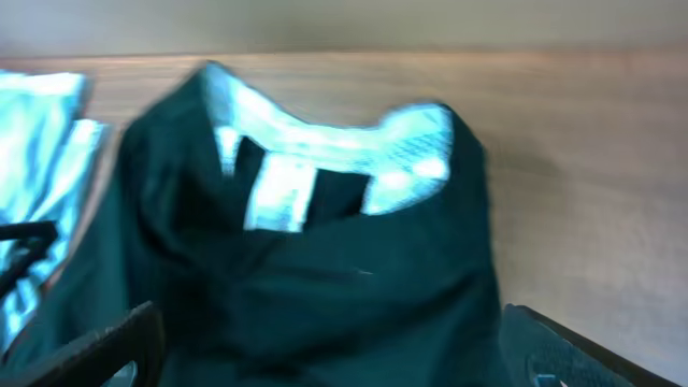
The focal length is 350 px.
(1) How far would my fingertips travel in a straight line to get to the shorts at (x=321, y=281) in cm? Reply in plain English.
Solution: 21.8 centimetres in a straight line.
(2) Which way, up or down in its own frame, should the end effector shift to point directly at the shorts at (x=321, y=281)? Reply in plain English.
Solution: You'd move down.
